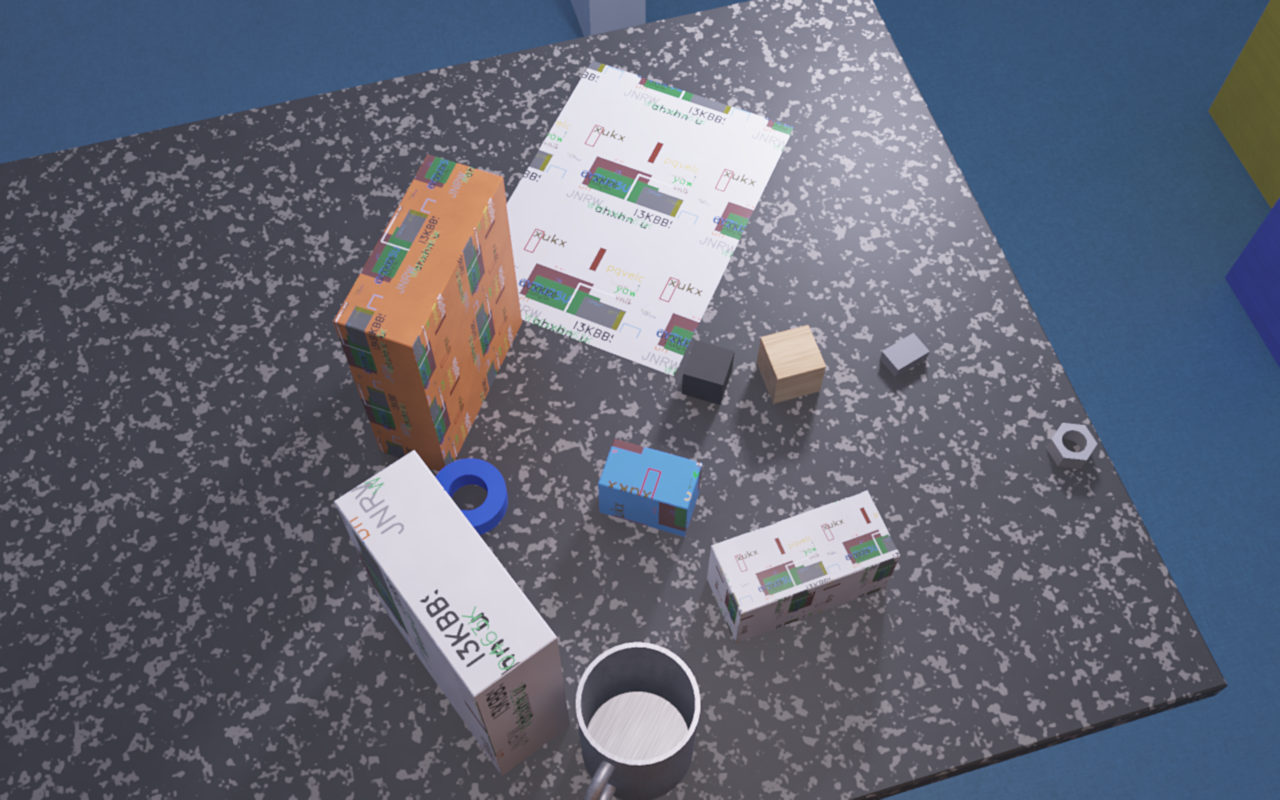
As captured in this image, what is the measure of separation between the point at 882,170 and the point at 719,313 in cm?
22.3

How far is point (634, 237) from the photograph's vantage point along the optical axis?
121.7 cm

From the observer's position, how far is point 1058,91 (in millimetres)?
2494

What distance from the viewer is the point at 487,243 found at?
1011 mm

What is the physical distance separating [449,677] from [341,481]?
27.2 cm

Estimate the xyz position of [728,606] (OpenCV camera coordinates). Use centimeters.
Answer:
(6.6, 15.5, 101.1)

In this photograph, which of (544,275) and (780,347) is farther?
(544,275)

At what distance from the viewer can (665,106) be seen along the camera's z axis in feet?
4.237

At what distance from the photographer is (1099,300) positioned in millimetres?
2271

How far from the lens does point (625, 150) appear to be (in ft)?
4.151

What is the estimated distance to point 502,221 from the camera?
3.376ft

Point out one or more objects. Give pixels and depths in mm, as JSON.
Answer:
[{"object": "box", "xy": [801, 566], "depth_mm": 992}]

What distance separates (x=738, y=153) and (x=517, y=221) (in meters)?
0.219

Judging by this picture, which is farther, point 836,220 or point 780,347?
point 836,220

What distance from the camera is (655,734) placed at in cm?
99.6

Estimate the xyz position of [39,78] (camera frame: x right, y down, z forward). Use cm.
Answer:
(-111.4, -59.6, 249.6)

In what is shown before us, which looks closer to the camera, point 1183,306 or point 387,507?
point 387,507

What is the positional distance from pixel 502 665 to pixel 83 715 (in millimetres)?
388
